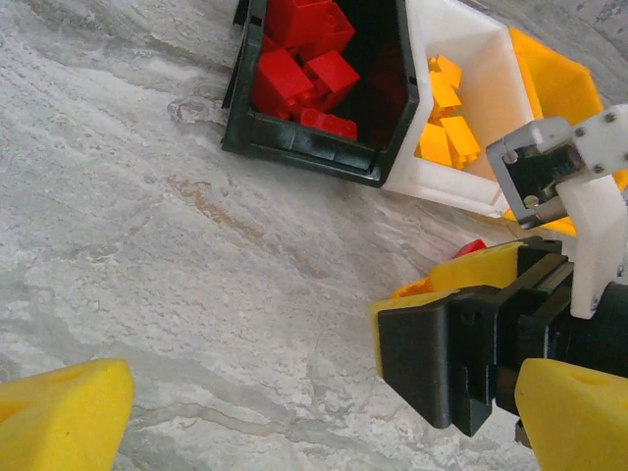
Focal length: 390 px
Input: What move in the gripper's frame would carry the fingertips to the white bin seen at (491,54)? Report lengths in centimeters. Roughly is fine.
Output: Right by 16 cm, then up by 7 cm, then forward by 33 cm.
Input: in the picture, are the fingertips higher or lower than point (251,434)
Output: Higher.
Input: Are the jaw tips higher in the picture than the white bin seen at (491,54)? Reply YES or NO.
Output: NO.
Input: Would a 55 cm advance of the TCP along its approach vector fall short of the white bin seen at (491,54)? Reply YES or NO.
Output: NO.
